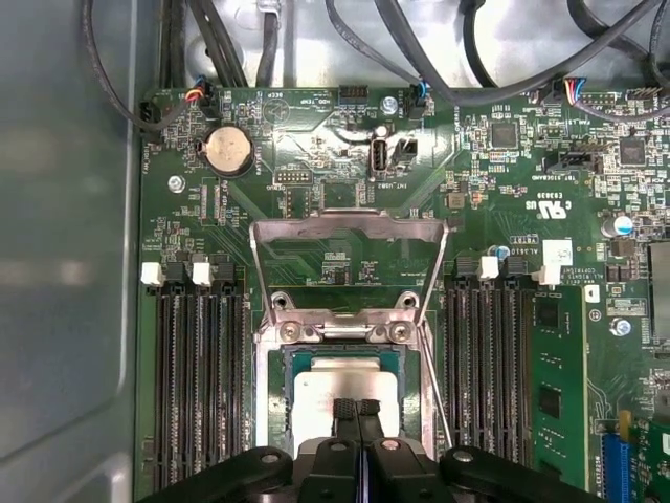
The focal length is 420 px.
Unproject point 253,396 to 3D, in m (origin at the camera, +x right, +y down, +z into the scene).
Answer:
(-0.034, 0.060, 0.177)

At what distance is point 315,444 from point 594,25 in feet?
0.66

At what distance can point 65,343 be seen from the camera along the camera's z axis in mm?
137

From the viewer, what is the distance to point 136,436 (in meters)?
0.18

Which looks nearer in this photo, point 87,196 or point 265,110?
point 87,196

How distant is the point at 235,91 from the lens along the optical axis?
7.35 inches

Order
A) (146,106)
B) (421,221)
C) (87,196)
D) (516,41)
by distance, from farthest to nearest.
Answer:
(516,41), (146,106), (87,196), (421,221)

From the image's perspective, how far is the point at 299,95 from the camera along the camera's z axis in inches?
7.35

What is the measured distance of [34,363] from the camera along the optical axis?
0.401 ft

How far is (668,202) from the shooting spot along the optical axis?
0.604 feet

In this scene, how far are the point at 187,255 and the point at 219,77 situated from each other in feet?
0.29

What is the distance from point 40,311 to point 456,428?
0.16 m

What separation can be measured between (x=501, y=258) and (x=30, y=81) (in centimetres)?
17.6

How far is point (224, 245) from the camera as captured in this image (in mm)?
183

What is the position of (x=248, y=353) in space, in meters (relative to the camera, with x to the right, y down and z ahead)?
(-0.036, 0.042, 0.178)

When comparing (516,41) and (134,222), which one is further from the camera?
(516,41)

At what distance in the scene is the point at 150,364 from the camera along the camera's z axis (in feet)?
0.58

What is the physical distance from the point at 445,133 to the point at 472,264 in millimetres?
61

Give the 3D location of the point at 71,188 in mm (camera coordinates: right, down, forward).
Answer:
(-89, -23, 140)

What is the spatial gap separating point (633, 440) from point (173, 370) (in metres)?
0.19

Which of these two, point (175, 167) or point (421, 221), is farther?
point (175, 167)

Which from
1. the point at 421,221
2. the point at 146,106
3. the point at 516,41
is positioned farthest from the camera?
the point at 516,41

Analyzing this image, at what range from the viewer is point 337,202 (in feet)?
0.60
